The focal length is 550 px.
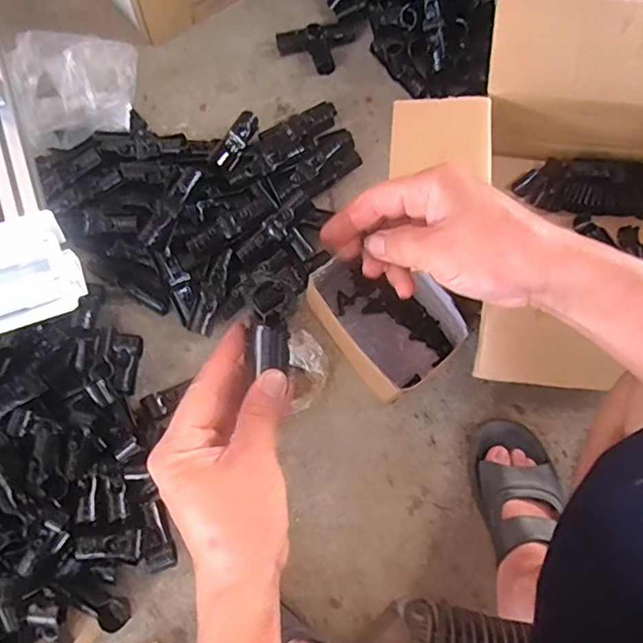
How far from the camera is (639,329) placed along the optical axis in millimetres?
318

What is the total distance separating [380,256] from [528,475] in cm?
46.0

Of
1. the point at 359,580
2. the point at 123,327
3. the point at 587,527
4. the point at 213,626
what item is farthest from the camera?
the point at 123,327

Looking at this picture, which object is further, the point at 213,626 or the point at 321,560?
the point at 321,560

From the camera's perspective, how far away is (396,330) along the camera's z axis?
2.597 feet

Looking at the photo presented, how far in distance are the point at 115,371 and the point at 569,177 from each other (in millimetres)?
731

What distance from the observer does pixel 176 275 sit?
774 mm

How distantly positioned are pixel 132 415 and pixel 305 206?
0.370m

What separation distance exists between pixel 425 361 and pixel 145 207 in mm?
469

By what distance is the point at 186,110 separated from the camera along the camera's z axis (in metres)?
0.921

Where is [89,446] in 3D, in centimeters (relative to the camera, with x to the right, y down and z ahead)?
(-28.6, 15.5, 67.4)

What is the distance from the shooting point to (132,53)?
0.827m

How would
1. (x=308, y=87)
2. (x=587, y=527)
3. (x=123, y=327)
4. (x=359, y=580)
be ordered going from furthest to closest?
(x=308, y=87), (x=123, y=327), (x=359, y=580), (x=587, y=527)

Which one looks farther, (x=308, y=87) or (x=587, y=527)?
(x=308, y=87)

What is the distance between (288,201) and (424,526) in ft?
1.569

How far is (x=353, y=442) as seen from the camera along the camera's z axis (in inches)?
29.16

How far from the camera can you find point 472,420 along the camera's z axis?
759 millimetres

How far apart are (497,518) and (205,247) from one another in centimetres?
52.4

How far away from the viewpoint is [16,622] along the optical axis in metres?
0.619

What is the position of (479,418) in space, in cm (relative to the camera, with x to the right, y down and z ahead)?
(21.9, 13.4, 75.9)

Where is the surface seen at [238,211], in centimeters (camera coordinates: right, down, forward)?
(-11.8, -15.6, 77.6)

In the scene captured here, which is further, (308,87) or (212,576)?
(308,87)

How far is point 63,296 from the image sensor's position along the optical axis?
1.937ft
